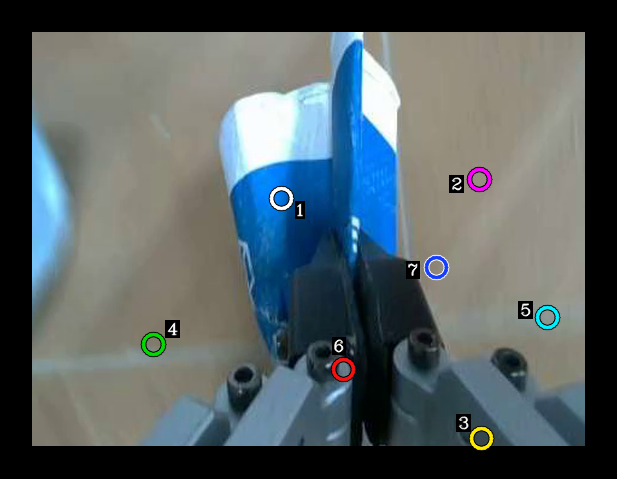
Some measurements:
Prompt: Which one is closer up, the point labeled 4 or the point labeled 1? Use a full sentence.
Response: In the comparison between the point labeled 4 and the point labeled 1, the closer to the camera is the point labeled 1.

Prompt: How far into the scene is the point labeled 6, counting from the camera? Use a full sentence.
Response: Along the camera's viewing axis, the point labeled 6 is 9.0 centimetres out.

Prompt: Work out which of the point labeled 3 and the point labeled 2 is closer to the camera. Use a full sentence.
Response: Between the point labeled 2 and the point labeled 3, the nearer to the camera turns out to be the point labeled 3.

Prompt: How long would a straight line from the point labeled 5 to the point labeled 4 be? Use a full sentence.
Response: The direct distance between the point labeled 5 and the point labeled 4 works out to 23.5 centimetres.

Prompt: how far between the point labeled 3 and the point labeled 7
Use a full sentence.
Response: The distance from the point labeled 3 to the point labeled 7 is 16.6 centimetres.

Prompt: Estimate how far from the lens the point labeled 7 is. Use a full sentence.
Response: The range from the camera to the point labeled 7 is 23.1 centimetres.

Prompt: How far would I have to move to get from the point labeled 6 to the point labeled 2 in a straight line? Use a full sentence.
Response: The actual distance between the point labeled 6 and the point labeled 2 is close to 18.8 centimetres.

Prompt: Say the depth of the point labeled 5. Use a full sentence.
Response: Measured from the camera, the point labeled 5 is 20.9 centimetres away.

